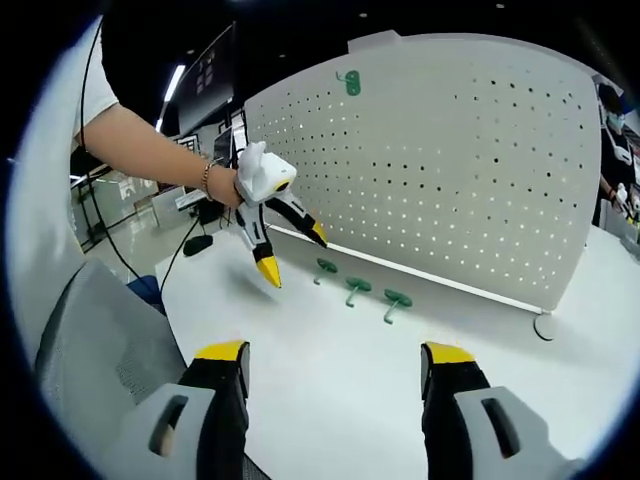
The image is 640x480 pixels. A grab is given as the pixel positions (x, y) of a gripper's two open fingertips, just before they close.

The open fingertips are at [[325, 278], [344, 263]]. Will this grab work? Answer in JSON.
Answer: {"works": true}

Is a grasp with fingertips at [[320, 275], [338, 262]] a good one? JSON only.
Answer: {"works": true}

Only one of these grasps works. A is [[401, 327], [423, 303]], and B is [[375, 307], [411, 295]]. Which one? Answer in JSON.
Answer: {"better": "B", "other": "misses"}

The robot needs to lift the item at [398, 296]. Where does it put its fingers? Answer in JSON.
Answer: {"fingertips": [[372, 296], [422, 306]]}

